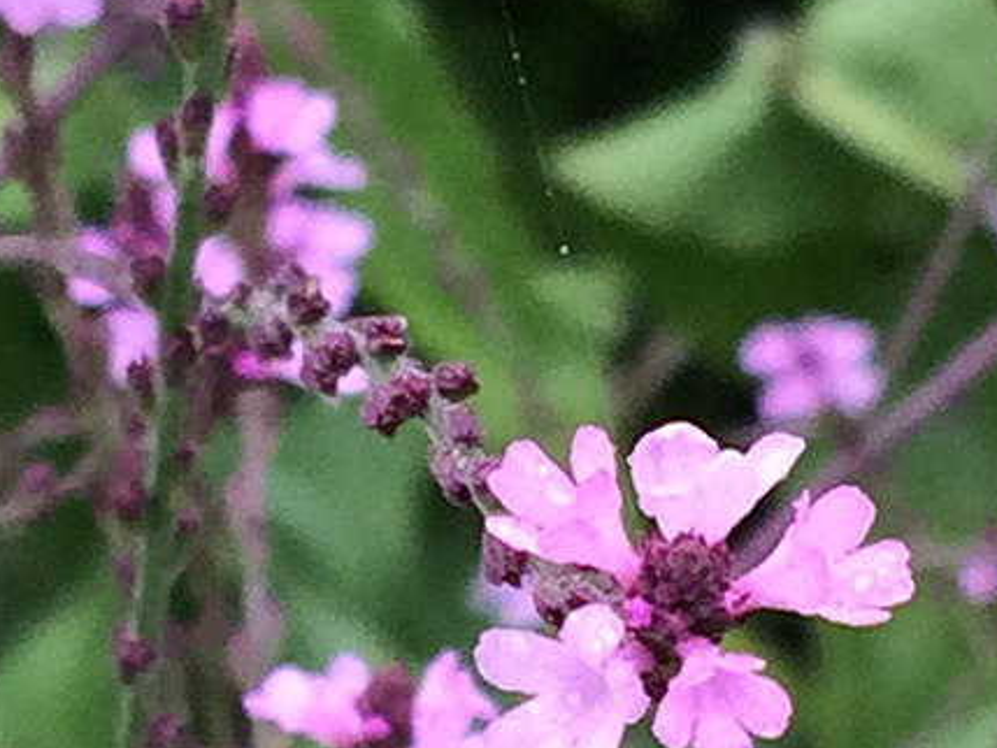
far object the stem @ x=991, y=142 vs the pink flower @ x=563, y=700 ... stem
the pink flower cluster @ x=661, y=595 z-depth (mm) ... 137
